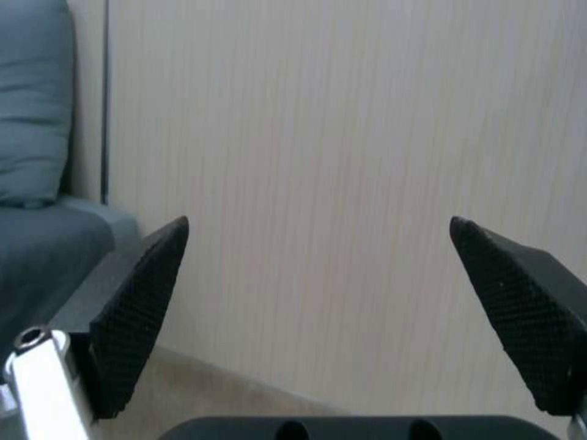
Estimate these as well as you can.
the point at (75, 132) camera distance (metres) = 0.815
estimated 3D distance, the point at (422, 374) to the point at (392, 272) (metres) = 0.192
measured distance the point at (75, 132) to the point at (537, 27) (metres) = 1.071
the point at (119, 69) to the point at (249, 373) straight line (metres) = 0.685
